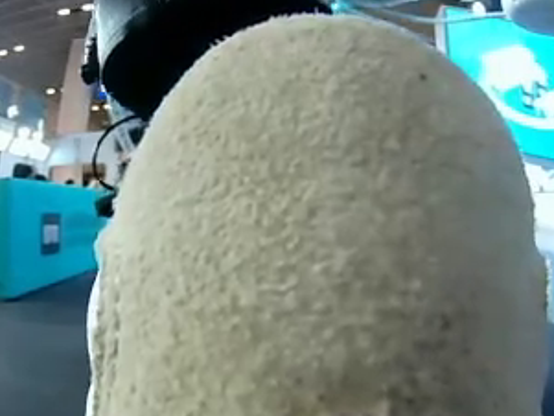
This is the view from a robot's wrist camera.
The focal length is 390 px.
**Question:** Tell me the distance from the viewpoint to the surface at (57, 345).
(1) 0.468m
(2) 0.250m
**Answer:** (2)

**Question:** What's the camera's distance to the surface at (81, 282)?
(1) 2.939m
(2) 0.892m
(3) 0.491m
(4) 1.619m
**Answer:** (3)

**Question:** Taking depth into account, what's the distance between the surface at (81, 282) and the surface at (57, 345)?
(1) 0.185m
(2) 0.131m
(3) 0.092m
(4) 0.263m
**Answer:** (4)

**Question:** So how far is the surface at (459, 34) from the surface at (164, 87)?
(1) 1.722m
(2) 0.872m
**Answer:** (1)

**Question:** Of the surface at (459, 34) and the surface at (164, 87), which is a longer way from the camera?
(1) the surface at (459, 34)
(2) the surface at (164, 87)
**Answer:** (1)

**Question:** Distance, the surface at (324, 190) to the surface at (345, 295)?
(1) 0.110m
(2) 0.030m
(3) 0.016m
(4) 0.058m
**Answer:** (3)

